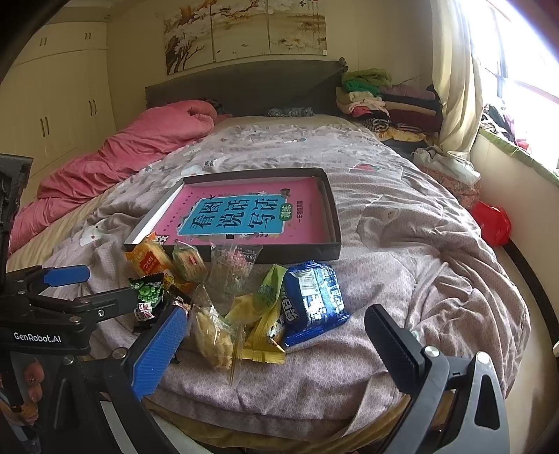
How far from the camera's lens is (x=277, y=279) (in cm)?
19.2

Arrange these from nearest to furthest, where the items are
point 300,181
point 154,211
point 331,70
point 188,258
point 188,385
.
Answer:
1. point 188,385
2. point 188,258
3. point 154,211
4. point 300,181
5. point 331,70

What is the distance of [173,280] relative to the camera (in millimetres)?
214

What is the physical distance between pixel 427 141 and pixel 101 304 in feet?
6.465

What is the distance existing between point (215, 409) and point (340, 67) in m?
2.383

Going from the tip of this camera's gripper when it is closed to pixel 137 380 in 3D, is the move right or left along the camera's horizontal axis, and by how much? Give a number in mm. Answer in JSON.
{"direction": "left", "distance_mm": 51}

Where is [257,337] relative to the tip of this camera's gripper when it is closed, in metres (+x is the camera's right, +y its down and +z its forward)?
(-0.018, 0.043, 0.040)

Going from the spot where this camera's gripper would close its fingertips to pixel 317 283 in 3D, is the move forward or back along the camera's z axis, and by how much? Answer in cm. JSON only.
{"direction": "forward", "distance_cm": 6.3}

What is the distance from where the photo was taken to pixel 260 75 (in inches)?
63.12

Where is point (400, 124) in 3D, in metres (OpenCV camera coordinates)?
(1.001, -0.966, 1.326)

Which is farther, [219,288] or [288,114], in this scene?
[288,114]

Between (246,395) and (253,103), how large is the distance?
2.181m

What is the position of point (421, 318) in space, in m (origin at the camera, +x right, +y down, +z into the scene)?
(0.158, 0.081, 0.185)

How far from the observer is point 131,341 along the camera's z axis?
0.174 m

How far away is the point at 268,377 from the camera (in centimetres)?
15.6

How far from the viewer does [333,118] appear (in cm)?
146.0

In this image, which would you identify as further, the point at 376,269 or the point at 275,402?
the point at 376,269

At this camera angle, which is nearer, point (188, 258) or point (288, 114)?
point (188, 258)

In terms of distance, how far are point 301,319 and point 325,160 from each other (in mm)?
487

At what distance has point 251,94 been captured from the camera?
1.692m

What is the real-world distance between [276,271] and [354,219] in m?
0.168

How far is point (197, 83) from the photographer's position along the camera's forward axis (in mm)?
1649

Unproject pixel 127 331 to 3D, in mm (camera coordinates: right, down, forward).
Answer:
(-167, 98, 183)

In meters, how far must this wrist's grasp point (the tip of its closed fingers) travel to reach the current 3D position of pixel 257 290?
0.103

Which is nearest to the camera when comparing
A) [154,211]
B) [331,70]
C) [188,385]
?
[188,385]

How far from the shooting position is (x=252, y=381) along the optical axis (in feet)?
0.510

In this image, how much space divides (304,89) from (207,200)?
189.9 centimetres
